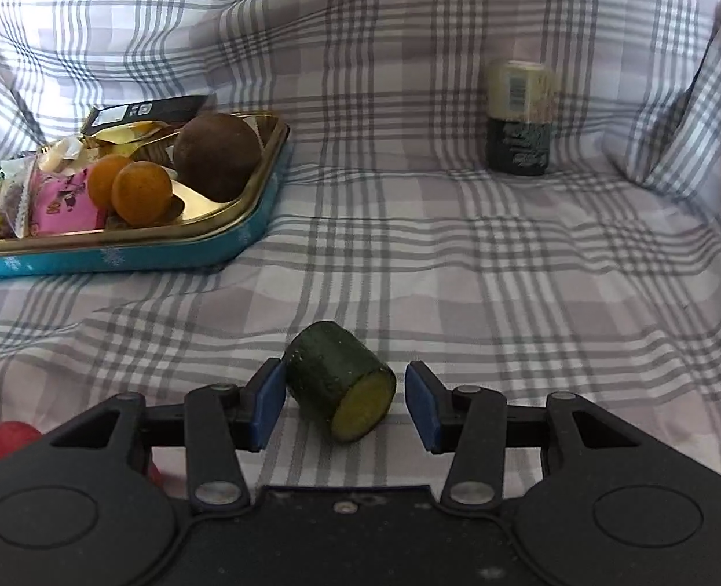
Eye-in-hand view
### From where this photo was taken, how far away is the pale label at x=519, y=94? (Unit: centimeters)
The pale label at x=519, y=94 sits about 29cm away.

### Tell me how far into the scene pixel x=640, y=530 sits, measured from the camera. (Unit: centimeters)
Depth: 5cm.

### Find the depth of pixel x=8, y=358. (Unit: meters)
It's 0.17m away.

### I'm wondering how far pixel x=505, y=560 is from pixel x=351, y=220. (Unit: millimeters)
roughly 240mm

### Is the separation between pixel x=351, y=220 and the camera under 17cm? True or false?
false

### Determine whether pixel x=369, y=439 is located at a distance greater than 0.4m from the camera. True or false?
false

